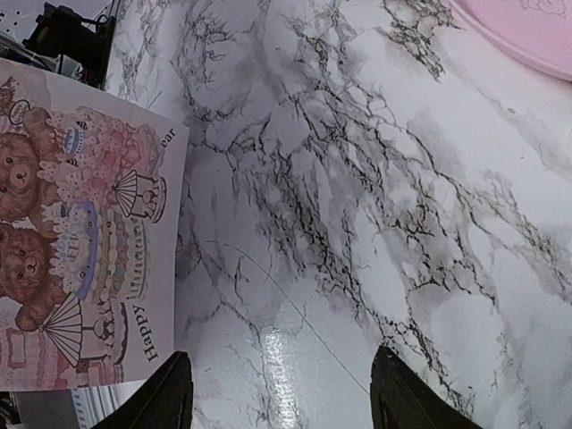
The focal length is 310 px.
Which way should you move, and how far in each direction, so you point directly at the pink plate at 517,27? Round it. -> right 0.18 meters, then up 0.15 meters
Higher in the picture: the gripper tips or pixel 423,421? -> the gripper tips
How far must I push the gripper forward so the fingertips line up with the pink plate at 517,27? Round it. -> about 0.14 meters
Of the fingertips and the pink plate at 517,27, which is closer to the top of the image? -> the pink plate at 517,27
